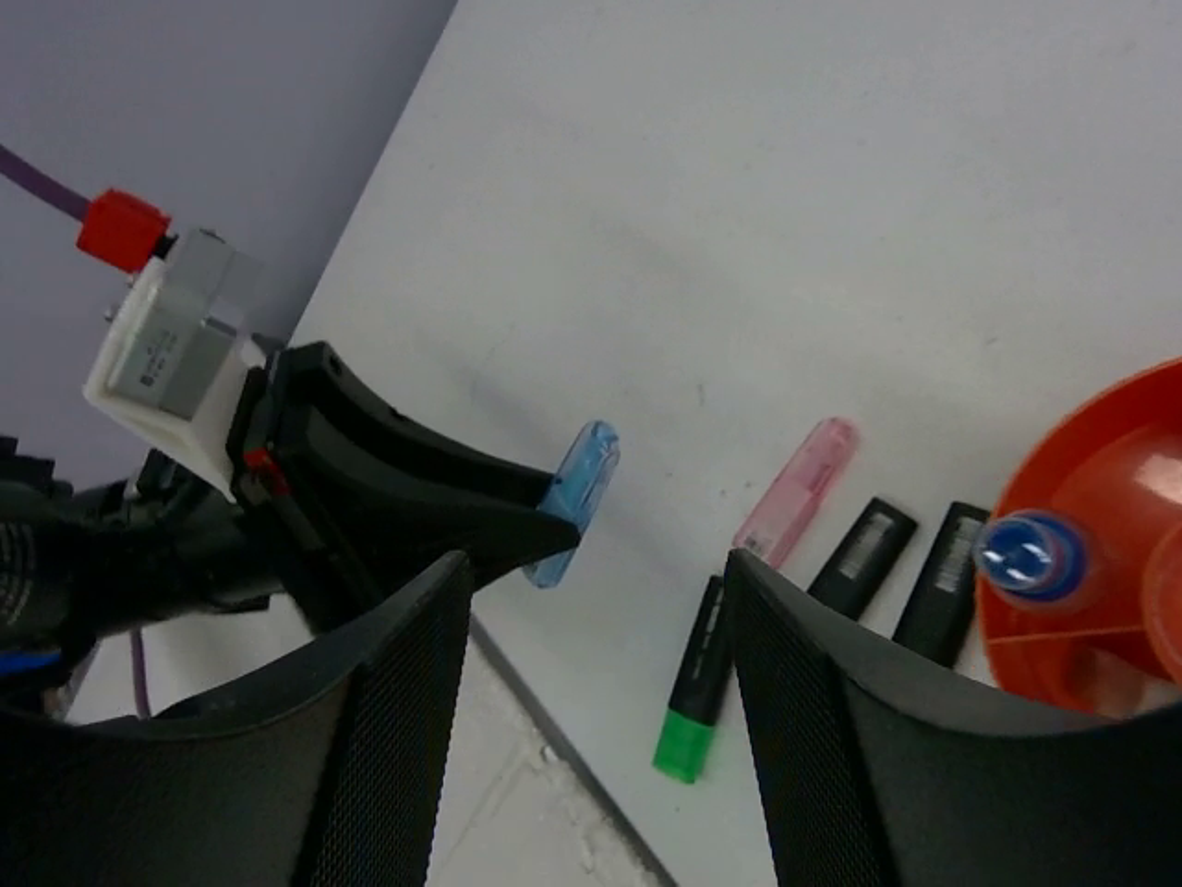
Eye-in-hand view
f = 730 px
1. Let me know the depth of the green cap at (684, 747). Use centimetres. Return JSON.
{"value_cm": 37.0}
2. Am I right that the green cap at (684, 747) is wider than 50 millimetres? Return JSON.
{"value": false}
